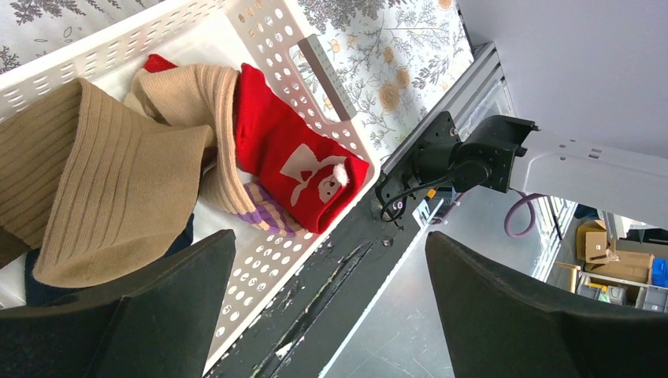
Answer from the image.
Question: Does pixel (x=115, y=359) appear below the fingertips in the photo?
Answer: Yes.

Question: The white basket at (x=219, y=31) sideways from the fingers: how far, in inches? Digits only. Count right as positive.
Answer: -4.2

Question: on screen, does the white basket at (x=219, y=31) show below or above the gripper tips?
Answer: Above.

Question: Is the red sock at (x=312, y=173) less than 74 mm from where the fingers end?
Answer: No.

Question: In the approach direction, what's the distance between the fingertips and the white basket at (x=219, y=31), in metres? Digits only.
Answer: 0.234

